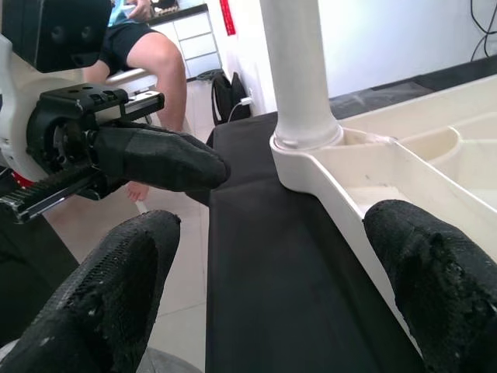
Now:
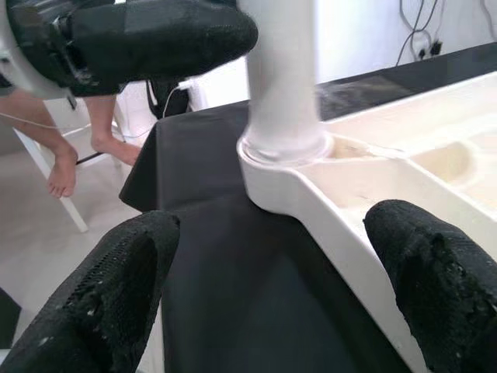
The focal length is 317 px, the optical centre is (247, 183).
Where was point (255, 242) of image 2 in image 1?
[280, 215]
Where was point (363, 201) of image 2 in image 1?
[369, 182]
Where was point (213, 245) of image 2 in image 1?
[247, 216]
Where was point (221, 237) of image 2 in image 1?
[254, 210]
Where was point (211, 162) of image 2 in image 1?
[254, 157]
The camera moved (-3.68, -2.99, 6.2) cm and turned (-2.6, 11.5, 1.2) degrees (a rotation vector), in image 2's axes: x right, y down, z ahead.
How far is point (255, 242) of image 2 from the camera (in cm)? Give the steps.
In image 1: (280, 215)
Lens distortion: small
With the camera's turn undone = (280, 215) rotated by (2.6, -11.5, -1.2) degrees = (217, 200)
Shift in y = 200 - 242 = -42 px
Pixels from centre = 200 - 183 = 17 px
Depth = (focal length * move down - pixels from centre * move ahead) / shift = (317 * (-2.99) - 17 * 6.2) / (-42) = (-947.83 - 105.4) / (-42) = -1053.23 / (-42) = 25.1 cm
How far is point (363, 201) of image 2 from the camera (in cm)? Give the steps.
In image 1: (369, 182)
Lens distortion: small
With the camera's turn undone = (369, 182) rotated by (2.6, -11.5, -1.2) degrees = (300, 166)
Shift in x = 300 - 363 = -63 px
Pixels from centre = 300 - 247 = 53 px
Depth = (focal length * move right - pixels from centre * move ahead) / shift = (317 * (-3.68) - 53 * 6.2) / (-63) = (-1166.56 - 328.6) / (-63) = -1495.16 / (-63) = 23.7 cm
